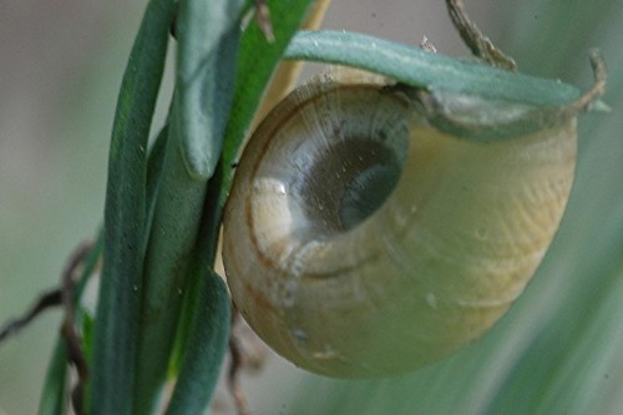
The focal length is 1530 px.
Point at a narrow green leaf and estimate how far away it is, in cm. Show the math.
Position in the image: (426, 67)
Opposite edges: (292, 40), (576, 97)
Span in the image = sqrt((576 - 292)^2 + (97 - 40)^2) = 290 px
True span: about 1.1 cm
Distance = focal length * true span / span in the image = 1530 * 1.1 / 290 = 5.8 cm
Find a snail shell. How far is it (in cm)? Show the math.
Position in the image: (385, 228)
Opposite edges: (223, 258), (570, 188)
Span in the image = sqrt((570 - 223)^2 + (258 - 188)^2) = 354 px
True span: about 1.4 cm
Distance = focal length * true span / span in the image = 1530 * 1.4 / 354 = 6.1 cm
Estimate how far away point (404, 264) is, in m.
0.06
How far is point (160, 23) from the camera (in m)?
0.06
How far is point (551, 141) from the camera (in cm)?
5.9
